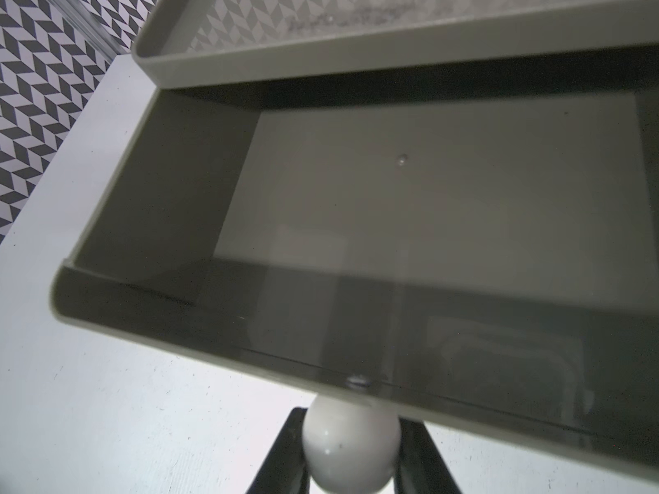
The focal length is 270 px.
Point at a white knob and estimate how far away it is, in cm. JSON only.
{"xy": [349, 433], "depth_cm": 7.2}
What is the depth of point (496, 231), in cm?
11.1
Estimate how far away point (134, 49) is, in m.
0.102
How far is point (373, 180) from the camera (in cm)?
12.9
